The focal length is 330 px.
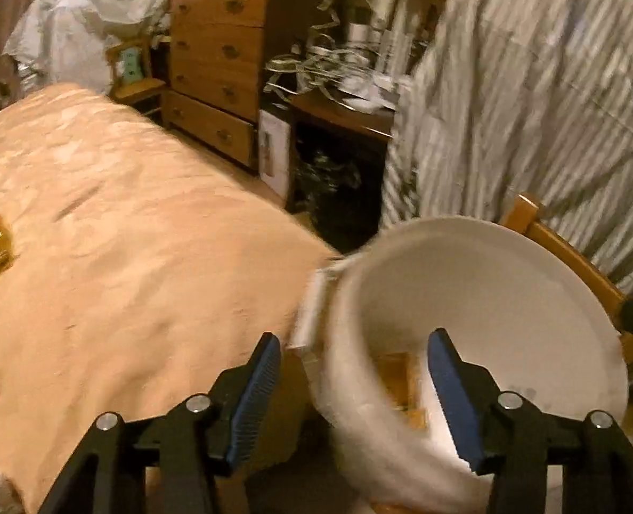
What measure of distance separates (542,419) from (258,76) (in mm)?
1185

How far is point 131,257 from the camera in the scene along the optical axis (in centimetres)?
24.6

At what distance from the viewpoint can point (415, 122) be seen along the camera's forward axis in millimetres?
643

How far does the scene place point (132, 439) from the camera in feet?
0.220

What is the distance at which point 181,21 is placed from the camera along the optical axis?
3.716 feet

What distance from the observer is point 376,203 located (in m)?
0.778

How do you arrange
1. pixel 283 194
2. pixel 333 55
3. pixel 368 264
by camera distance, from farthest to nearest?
pixel 283 194 → pixel 333 55 → pixel 368 264

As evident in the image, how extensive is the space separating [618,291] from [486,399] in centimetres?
36.1

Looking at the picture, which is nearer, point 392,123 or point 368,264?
point 368,264

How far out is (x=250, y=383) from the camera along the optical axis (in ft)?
0.292

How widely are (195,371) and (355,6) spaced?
1.357 meters

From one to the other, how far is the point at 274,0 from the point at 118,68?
113.9 centimetres

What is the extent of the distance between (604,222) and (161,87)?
75.58 inches

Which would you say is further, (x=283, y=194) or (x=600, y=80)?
(x=283, y=194)

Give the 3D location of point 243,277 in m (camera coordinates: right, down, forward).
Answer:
(-0.056, 0.016, 0.245)

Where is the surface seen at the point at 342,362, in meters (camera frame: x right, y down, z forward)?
(0.015, 0.063, 0.186)

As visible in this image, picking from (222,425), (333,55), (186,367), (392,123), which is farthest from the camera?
(333,55)

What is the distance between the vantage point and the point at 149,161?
351 mm

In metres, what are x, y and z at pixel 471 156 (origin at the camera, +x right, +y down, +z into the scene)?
(0.297, -0.197, 0.560)

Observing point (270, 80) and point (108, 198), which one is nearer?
point (108, 198)

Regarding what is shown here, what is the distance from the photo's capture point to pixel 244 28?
3.032 feet

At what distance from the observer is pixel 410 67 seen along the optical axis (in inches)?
34.12

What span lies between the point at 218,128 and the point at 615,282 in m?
1.478
